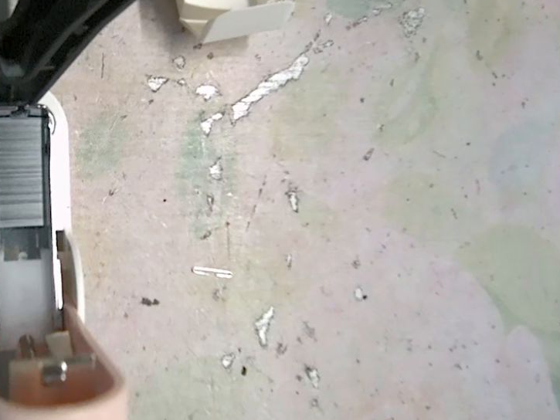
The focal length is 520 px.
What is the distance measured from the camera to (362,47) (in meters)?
0.187

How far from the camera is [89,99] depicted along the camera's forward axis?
13.9cm

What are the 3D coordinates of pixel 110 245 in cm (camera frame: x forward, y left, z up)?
(14.2, 4.7, -1.0)

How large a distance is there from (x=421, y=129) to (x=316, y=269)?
5.9cm

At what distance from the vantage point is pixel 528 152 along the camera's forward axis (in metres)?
0.222

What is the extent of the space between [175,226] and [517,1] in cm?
14.9

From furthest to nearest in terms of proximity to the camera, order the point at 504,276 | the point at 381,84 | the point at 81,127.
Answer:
the point at 504,276
the point at 381,84
the point at 81,127

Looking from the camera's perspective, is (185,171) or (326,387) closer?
(185,171)

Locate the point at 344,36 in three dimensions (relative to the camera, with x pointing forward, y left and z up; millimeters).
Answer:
(184, -19, 53)

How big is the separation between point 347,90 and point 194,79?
0.175ft

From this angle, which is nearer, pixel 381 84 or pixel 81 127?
pixel 81 127

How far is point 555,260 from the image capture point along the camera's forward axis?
22.7 centimetres

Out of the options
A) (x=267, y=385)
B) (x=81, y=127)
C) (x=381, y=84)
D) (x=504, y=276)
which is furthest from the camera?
(x=504, y=276)

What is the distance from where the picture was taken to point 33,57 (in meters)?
0.104

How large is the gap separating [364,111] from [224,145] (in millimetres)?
51

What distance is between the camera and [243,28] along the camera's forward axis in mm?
149

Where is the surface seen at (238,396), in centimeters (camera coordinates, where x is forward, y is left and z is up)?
(16.3, 1.4, -5.1)

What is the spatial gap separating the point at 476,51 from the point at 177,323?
13.8 centimetres

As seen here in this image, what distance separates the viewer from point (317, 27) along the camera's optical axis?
0.586ft

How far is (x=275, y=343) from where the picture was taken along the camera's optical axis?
0.556 feet

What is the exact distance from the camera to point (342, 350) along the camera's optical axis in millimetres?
182

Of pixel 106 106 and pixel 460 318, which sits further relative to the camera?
pixel 460 318

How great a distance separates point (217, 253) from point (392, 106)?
0.077m
